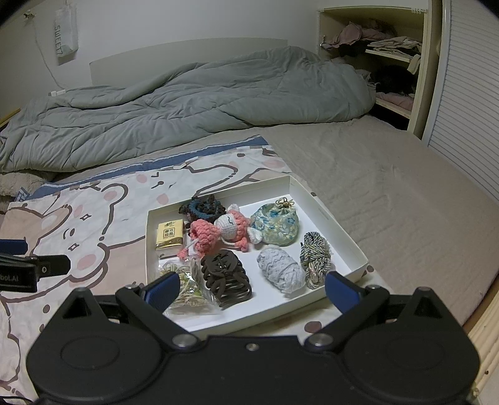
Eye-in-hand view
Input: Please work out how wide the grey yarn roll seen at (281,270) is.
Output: 4.7 centimeters
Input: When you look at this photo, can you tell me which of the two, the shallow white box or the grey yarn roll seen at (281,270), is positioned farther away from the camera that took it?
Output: the shallow white box
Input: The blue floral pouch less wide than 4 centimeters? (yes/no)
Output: no
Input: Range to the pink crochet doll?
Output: 38.9 centimeters
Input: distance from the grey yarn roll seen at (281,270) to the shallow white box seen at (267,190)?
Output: 22.6 centimeters
